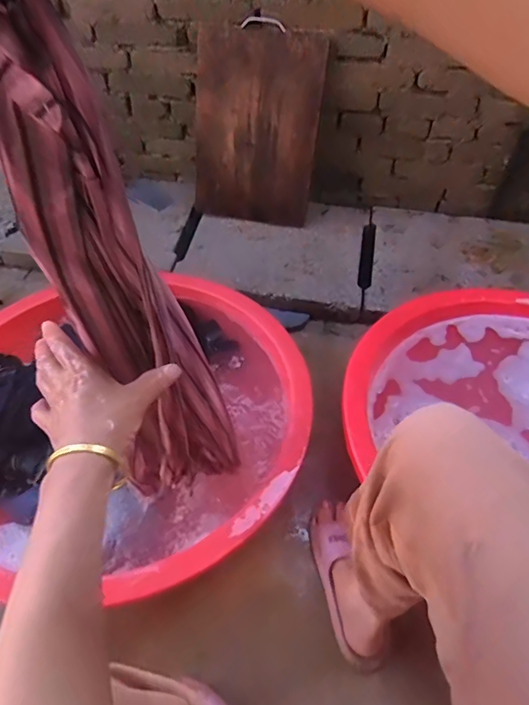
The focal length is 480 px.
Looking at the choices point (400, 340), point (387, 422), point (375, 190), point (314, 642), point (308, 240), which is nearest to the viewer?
point (314, 642)

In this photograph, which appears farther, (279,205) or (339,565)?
(279,205)

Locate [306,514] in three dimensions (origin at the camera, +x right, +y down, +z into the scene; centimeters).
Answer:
(7.7, 29.6, 88.1)

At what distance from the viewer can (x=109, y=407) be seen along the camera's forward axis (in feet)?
1.250

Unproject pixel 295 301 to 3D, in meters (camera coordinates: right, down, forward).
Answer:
(0.080, -0.130, 1.233)

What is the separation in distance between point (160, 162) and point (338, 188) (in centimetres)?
57.0

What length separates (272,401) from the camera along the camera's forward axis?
902 mm

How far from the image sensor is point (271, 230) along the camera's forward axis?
4.510 ft

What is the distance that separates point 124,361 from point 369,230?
3.640ft

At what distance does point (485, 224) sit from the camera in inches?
56.34

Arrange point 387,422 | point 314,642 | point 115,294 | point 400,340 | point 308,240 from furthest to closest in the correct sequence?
1. point 308,240
2. point 400,340
3. point 387,422
4. point 314,642
5. point 115,294

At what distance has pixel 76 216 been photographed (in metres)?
0.316

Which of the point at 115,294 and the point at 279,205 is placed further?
the point at 279,205

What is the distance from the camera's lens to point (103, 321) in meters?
0.397

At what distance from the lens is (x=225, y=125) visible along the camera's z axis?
1299mm

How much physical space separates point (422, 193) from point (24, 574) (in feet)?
4.853

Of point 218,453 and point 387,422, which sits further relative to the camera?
point 387,422

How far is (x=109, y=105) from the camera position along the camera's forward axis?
141.7 centimetres

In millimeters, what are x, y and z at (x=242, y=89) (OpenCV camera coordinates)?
(-57, -678, 1243)

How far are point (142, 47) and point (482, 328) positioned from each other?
44.16 inches

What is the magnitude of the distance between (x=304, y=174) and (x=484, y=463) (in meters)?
1.132

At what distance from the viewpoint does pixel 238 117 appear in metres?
1.287

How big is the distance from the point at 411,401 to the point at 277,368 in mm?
266
